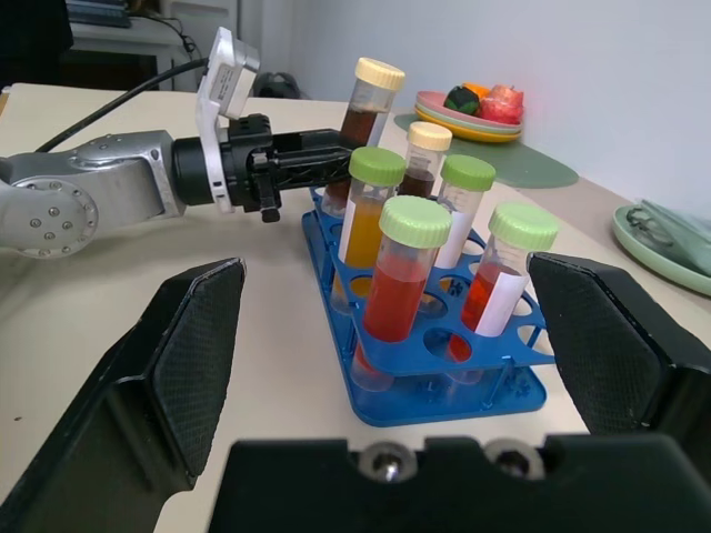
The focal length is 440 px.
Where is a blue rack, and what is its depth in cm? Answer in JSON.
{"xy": [423, 394], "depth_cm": 25.5}
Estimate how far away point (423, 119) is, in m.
0.76
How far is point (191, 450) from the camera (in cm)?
7.2
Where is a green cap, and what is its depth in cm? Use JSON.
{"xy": [413, 221], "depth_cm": 19.5}
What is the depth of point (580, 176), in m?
0.70
